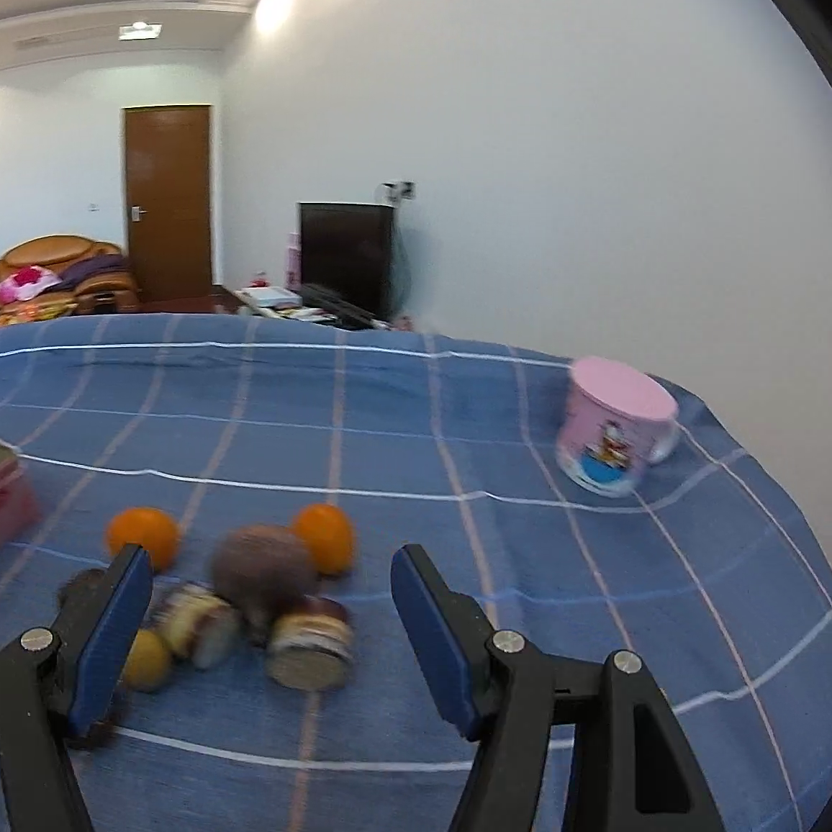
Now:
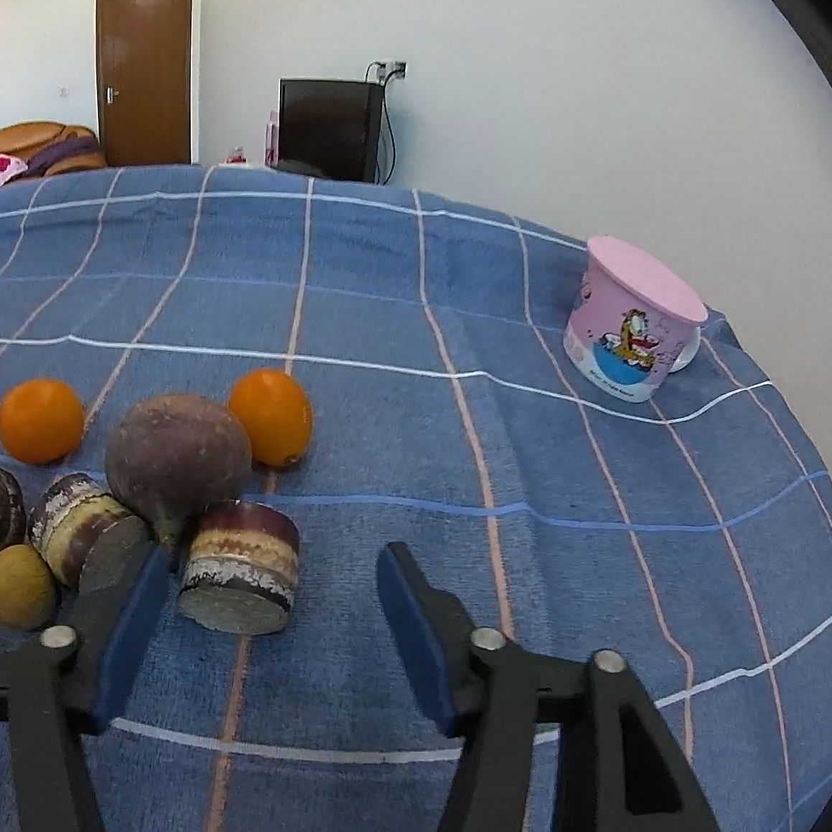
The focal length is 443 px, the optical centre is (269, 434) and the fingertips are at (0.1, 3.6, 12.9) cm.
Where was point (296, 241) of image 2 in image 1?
[329, 387]
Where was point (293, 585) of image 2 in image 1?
[351, 651]
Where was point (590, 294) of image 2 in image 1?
[574, 411]
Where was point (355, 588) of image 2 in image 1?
[393, 655]
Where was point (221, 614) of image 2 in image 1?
[299, 674]
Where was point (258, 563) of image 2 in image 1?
[328, 635]
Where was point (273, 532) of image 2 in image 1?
[335, 615]
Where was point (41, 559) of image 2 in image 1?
[163, 640]
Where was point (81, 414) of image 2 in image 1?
[174, 536]
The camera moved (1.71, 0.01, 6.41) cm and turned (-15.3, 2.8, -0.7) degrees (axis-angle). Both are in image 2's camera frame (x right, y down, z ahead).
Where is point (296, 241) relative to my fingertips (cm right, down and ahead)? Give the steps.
In image 1: (329, 387)
Lens distortion: too large to triangulate
Depth ≈ 31.5 cm
Right of the camera ≈ 2.1 cm
Down from the camera ≈ -14.8 cm
Offset = (right, down, depth) - fingertips = (2.1, -14.8, 31.5) - (0.1, 3.6, 12.9) = (2.0, -18.4, 18.6) cm
Is that point where the fingertips would close? no
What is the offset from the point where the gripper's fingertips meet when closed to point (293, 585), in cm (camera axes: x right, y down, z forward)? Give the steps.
In image 1: (351, 651)
Lens distortion: too large to triangulate
Depth ≈ 11.9 cm
Right of the camera ≈ 0.7 cm
Down from the camera ≈ 4.2 cm
Offset = (right, down, depth) - fingertips = (0.7, 4.2, 11.9) - (0.1, 3.6, 12.9) = (0.6, 0.6, -1.0) cm
Is that point where the fingertips would close? yes
